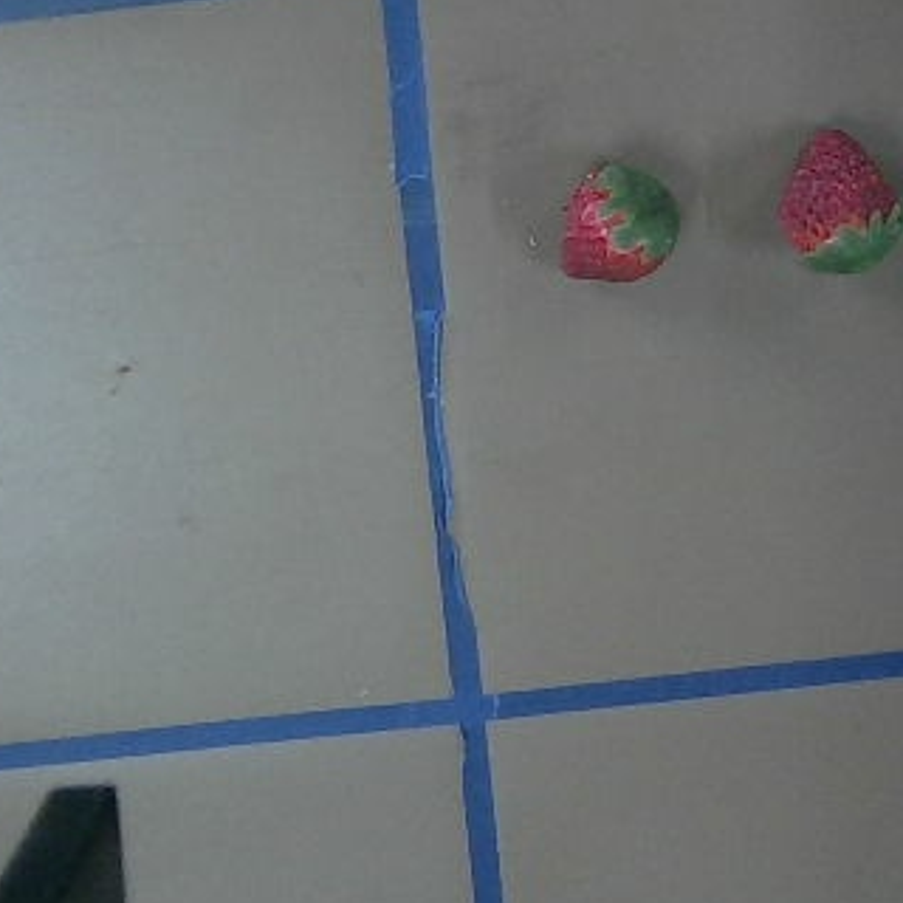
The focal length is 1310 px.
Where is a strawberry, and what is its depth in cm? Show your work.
Position in the image: (839, 207)
Opposite edges: (796, 166), (885, 256)
Size in pixels = √((885 − 796)² + (256 − 166)²) = 127 px
Physical size ≈ 3.4 cm
Distance from the camera = focal length × physical size ÷ size in pixels = 1310 × 3.4 ÷ 127 = 35.1 cm
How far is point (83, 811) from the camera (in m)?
0.138
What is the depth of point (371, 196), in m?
0.377
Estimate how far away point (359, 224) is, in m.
0.380
